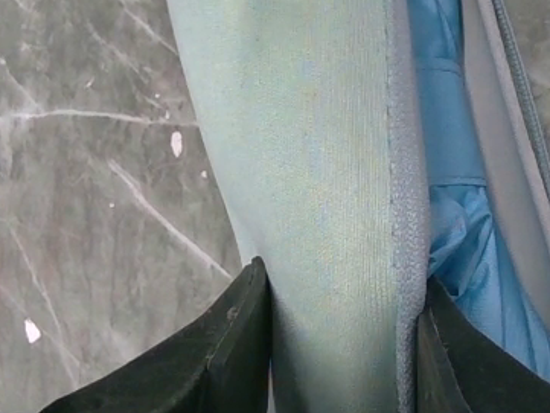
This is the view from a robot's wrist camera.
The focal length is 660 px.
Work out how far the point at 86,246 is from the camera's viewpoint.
approx. 260mm

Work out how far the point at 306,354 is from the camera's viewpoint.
approx. 120mm

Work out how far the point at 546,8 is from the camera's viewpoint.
approx. 161mm

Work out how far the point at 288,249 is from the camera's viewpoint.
approx. 124mm

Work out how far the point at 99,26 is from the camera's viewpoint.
approx. 249mm

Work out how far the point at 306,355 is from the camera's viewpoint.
approx. 120mm

